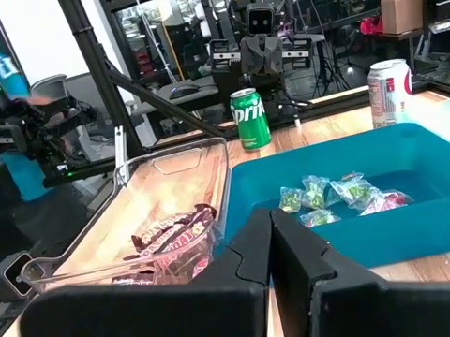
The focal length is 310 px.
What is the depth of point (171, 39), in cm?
351.6
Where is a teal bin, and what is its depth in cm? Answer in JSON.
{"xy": [409, 162], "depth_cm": 42.1}
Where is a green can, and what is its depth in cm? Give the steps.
Position in the image: (248, 113)
Opposite edges: (242, 90), (259, 147)
Span in the image = √((259 - 242)² + (147 - 90)²) = 59 px
True span ≈ 12.1 cm
Distance from the camera = focal length × true span / span in the image = 310 × 12.1 / 59 = 63.6 cm
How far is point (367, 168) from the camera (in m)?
0.43
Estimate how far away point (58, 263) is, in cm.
45.6
